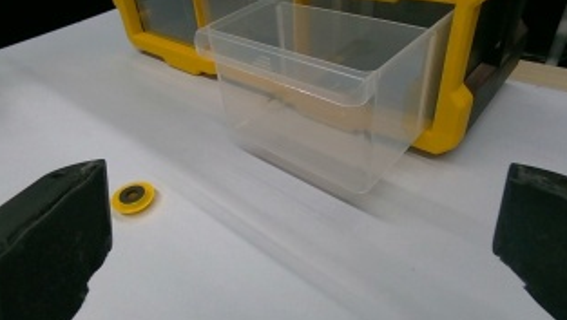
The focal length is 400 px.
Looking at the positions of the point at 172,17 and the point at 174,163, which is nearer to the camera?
the point at 174,163

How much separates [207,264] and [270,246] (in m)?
0.04

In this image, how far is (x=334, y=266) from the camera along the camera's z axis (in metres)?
0.22

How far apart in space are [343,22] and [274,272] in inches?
6.28

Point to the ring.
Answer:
(133, 196)

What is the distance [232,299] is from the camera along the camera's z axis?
207 millimetres

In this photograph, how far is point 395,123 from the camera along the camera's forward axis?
22.5 cm

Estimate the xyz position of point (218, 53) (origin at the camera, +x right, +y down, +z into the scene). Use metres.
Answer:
(-0.038, -0.062, 0.223)

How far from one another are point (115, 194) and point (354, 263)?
16.7 cm

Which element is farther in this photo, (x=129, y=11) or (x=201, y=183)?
(x=129, y=11)

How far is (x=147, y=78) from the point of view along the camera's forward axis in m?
0.42

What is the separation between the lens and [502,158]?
28.0cm

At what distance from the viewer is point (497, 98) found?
1.115 feet

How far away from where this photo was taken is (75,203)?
7.3cm

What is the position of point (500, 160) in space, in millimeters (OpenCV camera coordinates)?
(149, 0, 279)

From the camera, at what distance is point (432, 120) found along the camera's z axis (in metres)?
0.27

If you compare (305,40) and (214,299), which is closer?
(214,299)

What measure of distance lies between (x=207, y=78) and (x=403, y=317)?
29.9cm
